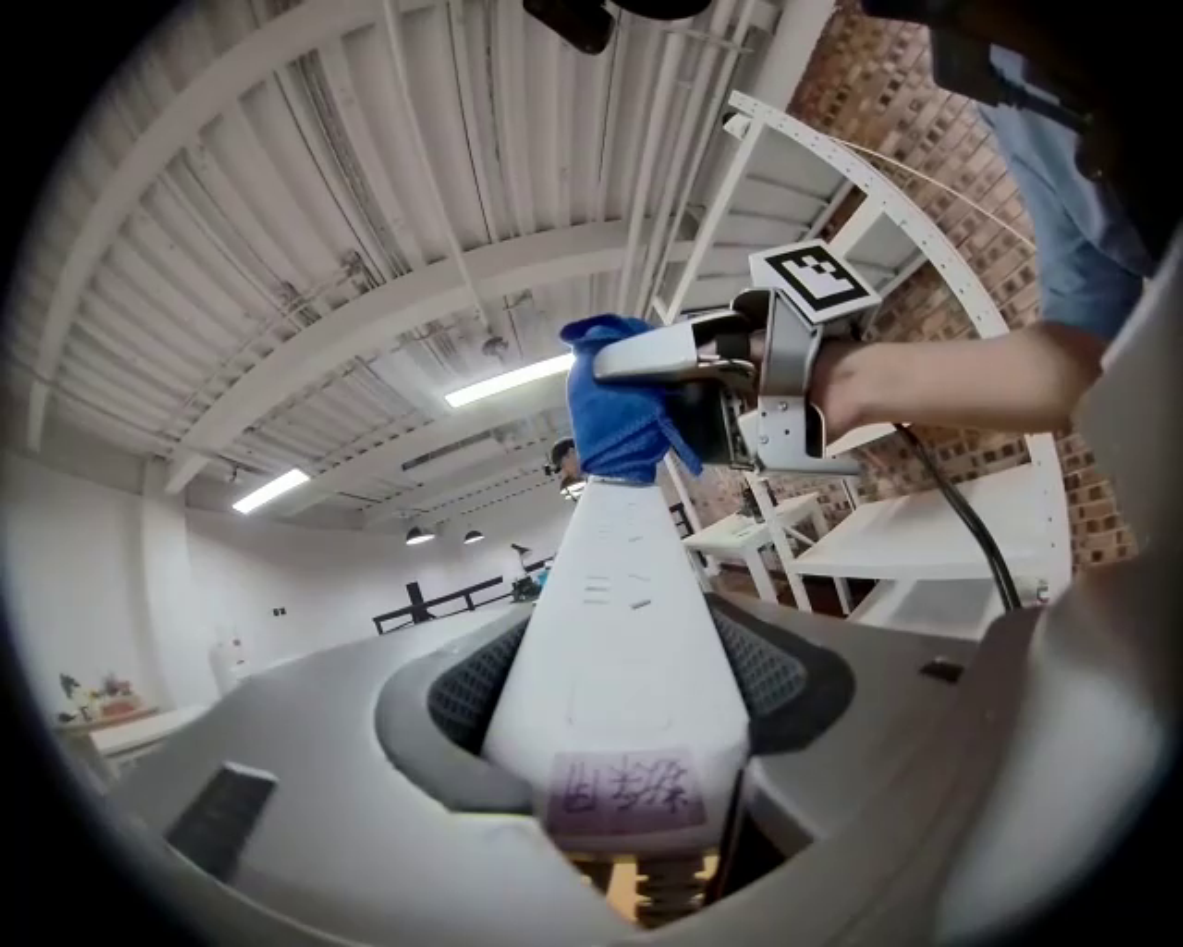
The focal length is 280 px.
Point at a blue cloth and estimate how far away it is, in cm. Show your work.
Location: (625, 431)
Edge pixels: (570, 412), (664, 391)
Size in the image = √((664 − 570)² + (412 − 391)²) = 96 px
True size ≈ 6.5 cm
Distance = focal length × true size / size in the image = 280 × 6.5 / 96 = 19.0 cm
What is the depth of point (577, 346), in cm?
19.8
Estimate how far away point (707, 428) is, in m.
0.187
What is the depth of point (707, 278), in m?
1.040
